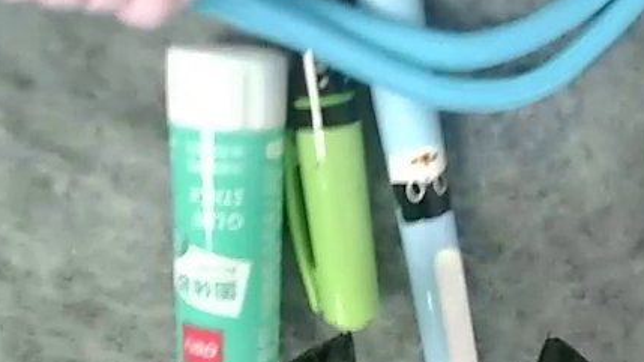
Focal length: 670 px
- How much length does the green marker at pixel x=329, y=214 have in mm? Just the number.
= 53
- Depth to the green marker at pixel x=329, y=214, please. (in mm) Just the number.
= 130
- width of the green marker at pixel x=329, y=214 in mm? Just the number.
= 16
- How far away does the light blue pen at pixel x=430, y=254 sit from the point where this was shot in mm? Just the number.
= 133
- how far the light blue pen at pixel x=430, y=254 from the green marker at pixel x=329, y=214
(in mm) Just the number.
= 21
